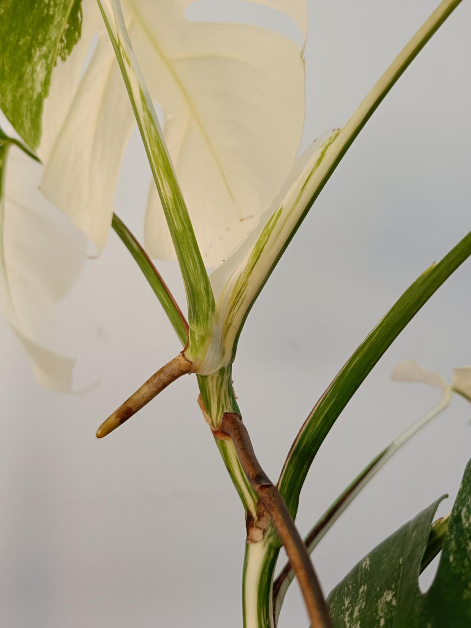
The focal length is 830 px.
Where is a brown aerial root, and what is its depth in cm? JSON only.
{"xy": [146, 393], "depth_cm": 34.2}
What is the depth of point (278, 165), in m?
0.50
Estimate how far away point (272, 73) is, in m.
0.49
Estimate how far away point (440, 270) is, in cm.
35.3
